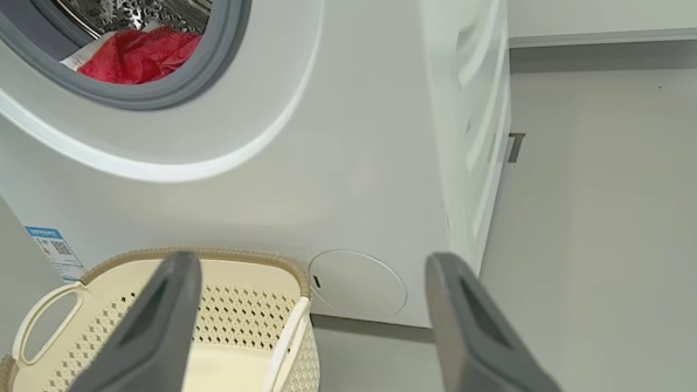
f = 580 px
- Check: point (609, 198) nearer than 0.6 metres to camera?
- no
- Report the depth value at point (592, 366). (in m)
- Somewhere near 0.613 metres.
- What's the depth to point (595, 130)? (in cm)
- The depth is 96.9 centimetres.
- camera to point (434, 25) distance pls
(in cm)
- 47.2 centimetres.
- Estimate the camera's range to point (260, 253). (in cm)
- Maybe 64.0 centimetres.
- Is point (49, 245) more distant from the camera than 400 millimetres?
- yes
